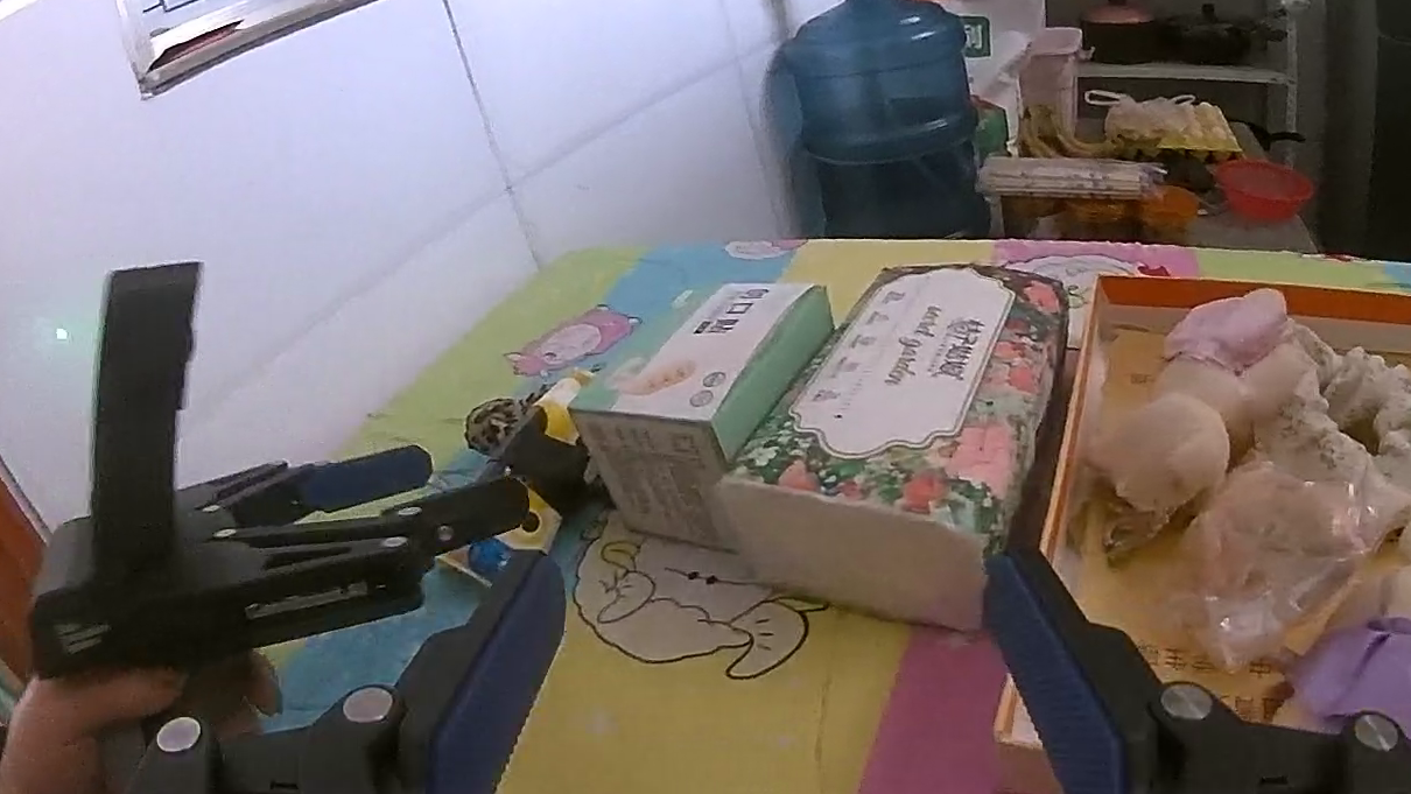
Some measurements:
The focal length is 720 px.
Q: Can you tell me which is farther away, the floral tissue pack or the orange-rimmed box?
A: orange-rimmed box
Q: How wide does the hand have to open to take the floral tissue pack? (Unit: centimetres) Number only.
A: 8.3
